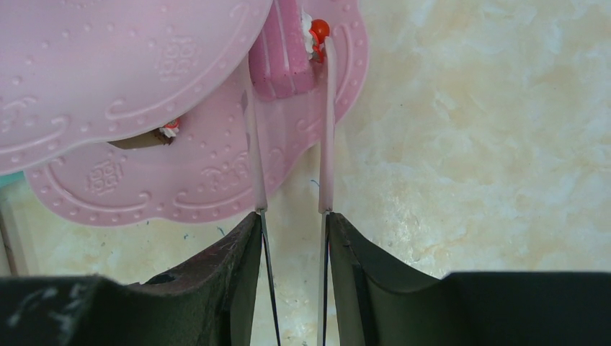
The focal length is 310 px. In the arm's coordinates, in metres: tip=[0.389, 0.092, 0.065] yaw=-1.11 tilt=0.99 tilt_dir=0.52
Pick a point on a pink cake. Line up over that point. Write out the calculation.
Pink cake: at (279, 57)
Spot straight below the gripper: (305, 216)
Gap right in the picture ≈ -0.011 m
Gap up in the picture ≈ 0.085 m
Picture right, in the arm's axes = (cos(yaw), sin(yaw)) = (cos(-1.11), sin(-1.11)) = (0.445, -0.896)
Picture up, in the arm's axes = (-sin(yaw), cos(yaw)) = (0.896, 0.445)
Move = gap right × picture right + gap up × picture up = -0.011 × (0.445, -0.896) + 0.085 × (0.896, 0.445) = (0.071, 0.048) m
Target = tip + move = (0.389, 0.092) + (0.071, 0.048) = (0.460, 0.140) m
Distance to move = √(0.071² + 0.048²) = 0.086 m
Already lined up (within 0.02 m)? 0.086 ≥ 0.02, so no
